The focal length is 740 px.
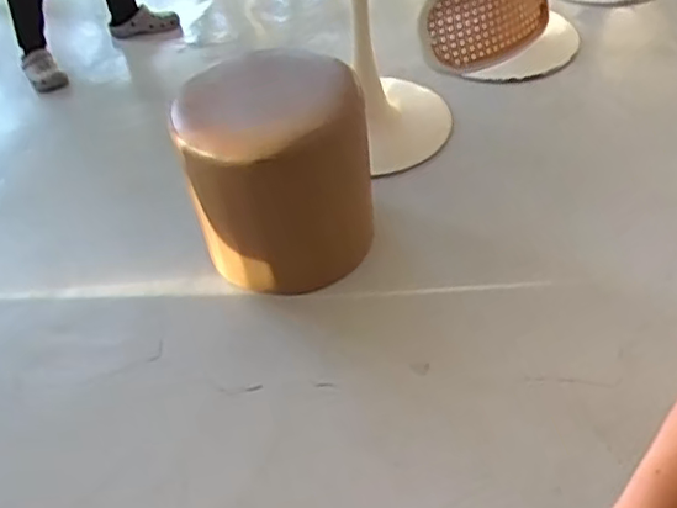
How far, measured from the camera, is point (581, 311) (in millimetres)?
1689

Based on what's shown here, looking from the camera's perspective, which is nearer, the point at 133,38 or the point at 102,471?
the point at 102,471

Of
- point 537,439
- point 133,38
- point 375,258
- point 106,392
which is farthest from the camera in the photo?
point 133,38

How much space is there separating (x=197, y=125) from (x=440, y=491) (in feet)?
2.686

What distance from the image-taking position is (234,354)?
1.509 meters

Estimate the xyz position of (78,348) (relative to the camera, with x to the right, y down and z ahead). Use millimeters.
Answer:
(-549, 199, 1553)

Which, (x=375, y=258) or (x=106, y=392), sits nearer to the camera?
(x=106, y=392)

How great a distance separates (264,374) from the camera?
4.894ft

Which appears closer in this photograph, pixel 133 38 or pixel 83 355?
pixel 83 355

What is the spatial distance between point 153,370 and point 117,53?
139.7 cm

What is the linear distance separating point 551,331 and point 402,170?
57.8 cm

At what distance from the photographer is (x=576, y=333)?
5.508 feet

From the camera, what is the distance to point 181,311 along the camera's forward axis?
1.578m

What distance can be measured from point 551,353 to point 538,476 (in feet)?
1.308

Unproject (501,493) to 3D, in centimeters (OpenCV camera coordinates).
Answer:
(28.4, 41.8, 129.5)

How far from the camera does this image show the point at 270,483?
140.6 cm

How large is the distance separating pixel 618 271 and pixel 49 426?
1.281 meters

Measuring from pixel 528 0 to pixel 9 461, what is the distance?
141.5cm

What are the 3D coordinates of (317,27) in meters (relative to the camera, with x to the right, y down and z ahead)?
(-0.066, -0.708, 2.325)

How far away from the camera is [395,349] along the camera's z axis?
1.523 meters

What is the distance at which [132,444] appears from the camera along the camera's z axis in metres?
1.433

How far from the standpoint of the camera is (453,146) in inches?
82.52

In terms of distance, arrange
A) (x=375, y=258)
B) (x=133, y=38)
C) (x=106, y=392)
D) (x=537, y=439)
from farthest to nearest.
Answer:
(x=133, y=38) → (x=375, y=258) → (x=106, y=392) → (x=537, y=439)
